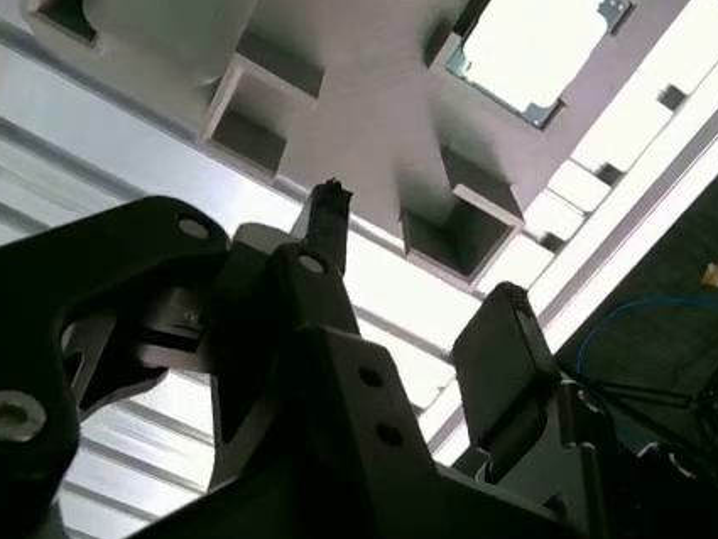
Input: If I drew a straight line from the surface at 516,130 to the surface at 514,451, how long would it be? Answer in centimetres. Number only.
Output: 19.0
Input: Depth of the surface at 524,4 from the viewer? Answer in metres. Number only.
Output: 0.250
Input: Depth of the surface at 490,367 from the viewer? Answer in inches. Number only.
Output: 5.6
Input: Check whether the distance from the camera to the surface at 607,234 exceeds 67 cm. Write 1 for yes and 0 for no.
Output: 0
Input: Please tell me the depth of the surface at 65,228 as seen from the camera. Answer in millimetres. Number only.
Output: 97
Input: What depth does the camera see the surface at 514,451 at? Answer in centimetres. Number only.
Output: 12.5
